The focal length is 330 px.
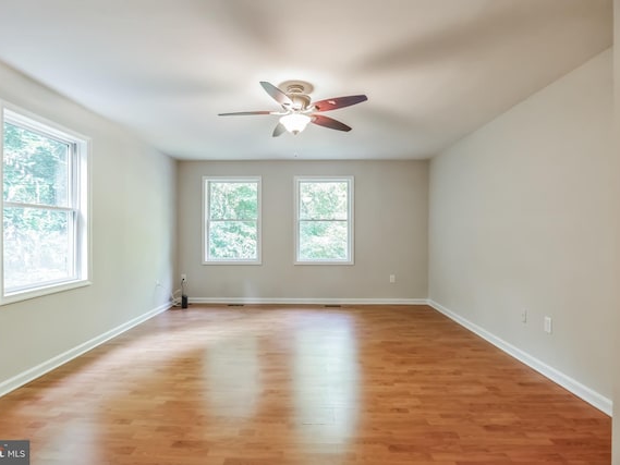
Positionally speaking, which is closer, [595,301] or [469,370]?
[595,301]

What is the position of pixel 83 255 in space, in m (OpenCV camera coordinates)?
(-2.25, 0.23, 3.23)

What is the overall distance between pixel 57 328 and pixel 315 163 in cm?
405

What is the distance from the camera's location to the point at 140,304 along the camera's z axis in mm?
4298

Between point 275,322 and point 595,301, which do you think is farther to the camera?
point 275,322

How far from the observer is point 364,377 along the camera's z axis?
2.68 meters

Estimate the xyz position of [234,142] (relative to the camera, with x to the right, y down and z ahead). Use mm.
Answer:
(-1000, -1198, 4353)

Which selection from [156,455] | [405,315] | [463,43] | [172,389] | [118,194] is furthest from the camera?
[405,315]

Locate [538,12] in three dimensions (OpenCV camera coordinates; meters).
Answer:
(1.23, -1.18, 1.80)

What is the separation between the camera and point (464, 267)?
4.26 m

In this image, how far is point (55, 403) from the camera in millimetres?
2219

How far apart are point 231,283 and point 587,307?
456 cm

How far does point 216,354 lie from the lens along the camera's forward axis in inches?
125

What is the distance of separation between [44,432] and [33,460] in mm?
257

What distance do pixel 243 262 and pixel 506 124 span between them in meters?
4.09

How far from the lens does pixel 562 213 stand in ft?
8.49

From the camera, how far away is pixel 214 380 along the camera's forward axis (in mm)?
2611

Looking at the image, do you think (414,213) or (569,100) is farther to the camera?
(414,213)

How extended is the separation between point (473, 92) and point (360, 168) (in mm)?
2767

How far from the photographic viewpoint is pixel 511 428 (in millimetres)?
2013

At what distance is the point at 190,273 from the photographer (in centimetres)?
553

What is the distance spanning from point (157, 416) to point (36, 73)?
104 inches

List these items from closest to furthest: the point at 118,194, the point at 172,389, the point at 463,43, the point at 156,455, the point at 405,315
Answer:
the point at 156,455 → the point at 463,43 → the point at 172,389 → the point at 118,194 → the point at 405,315
